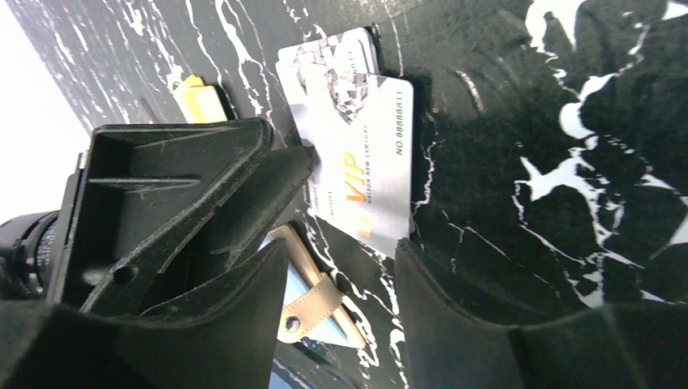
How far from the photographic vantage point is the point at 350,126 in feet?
0.477

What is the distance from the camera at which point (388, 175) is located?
14.4cm

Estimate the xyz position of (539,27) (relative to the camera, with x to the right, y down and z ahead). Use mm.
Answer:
(48, -43, 87)

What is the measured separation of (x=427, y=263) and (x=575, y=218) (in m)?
0.046

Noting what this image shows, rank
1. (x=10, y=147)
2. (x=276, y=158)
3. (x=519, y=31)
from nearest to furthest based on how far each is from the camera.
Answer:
(x=519, y=31) → (x=276, y=158) → (x=10, y=147)

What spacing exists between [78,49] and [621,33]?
0.535m

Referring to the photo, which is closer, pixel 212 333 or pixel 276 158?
pixel 212 333

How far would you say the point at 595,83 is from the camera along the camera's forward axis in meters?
0.084

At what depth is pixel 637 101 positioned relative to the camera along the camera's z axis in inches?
3.17

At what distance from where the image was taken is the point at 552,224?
0.110 metres

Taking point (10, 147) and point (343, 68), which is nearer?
point (343, 68)

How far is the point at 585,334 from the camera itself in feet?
0.113

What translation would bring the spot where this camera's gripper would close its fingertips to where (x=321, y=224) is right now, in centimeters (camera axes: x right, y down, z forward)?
(-1.2, -0.3, 6.3)

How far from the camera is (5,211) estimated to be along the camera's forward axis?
0.647m

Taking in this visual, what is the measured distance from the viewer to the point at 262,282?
0.098 metres

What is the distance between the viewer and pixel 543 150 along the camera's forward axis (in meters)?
0.101

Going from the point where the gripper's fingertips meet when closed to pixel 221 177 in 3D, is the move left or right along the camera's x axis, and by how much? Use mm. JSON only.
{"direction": "left", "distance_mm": 45}

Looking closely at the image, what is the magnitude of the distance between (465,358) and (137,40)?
12.69 inches

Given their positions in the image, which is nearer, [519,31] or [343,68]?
[519,31]

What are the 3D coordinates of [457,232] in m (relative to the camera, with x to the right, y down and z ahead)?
(0.045, 0.013, 0.139)

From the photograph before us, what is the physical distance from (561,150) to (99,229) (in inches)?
6.82

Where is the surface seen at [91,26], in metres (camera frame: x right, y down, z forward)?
(-0.248, -0.168, 0.341)

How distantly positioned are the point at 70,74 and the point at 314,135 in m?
0.563

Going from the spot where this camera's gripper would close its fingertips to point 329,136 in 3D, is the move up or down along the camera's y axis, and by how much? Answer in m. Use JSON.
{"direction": "up", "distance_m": 0.047}

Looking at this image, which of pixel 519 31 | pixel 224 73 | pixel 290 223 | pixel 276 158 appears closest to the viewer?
pixel 519 31

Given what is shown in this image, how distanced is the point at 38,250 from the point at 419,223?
0.627 feet

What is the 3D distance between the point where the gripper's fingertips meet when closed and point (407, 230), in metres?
0.031
